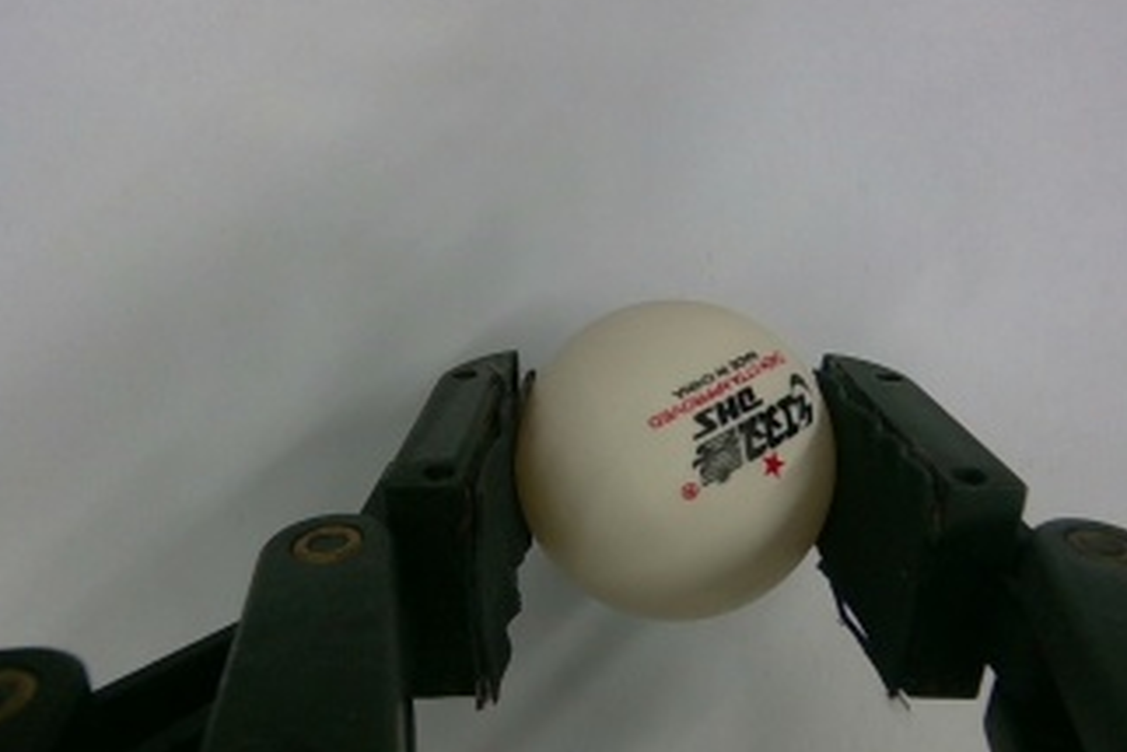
required jaw opening for the ping-pong ball = 0.03 m
camera depth of the ping-pong ball = 0.07 m
